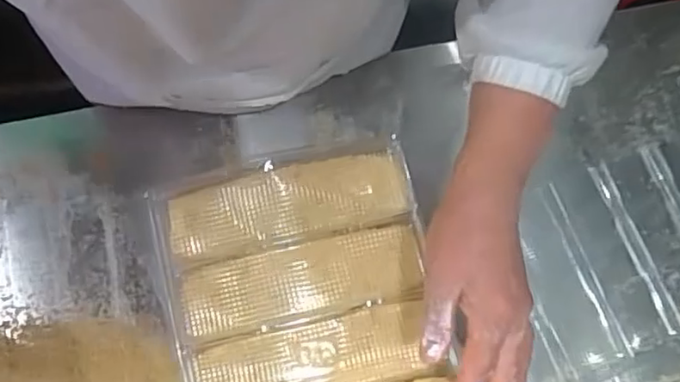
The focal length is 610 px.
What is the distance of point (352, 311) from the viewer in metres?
0.473

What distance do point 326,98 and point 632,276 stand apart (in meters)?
0.362

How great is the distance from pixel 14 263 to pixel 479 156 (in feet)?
1.522

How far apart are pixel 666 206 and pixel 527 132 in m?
0.355

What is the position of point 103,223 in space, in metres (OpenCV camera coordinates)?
(-0.241, 0.033, 0.602)

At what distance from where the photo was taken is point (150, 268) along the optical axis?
0.595 meters

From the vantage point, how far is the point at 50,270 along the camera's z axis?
1.930ft

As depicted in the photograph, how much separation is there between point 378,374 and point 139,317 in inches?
10.19

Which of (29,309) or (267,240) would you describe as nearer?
(267,240)

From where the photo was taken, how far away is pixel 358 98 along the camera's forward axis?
0.659 m

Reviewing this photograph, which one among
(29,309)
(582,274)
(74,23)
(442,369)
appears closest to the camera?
(74,23)

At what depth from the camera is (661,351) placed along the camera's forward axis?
63.6 cm

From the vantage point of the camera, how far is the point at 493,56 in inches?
15.94

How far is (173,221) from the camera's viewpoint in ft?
1.539

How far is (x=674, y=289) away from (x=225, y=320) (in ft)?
1.524

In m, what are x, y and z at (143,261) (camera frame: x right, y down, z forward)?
(-0.198, 0.071, 0.598)

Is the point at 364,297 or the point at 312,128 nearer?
the point at 364,297

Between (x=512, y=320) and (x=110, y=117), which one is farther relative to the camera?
(x=110, y=117)

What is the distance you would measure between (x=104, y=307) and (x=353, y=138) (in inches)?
12.15

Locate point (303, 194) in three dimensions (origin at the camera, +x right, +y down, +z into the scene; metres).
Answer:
(-0.030, 0.003, 0.484)

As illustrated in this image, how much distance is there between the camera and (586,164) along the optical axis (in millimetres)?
680

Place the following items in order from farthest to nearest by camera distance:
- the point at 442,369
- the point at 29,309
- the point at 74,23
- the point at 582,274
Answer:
the point at 582,274, the point at 29,309, the point at 442,369, the point at 74,23

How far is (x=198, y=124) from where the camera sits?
2.086 feet
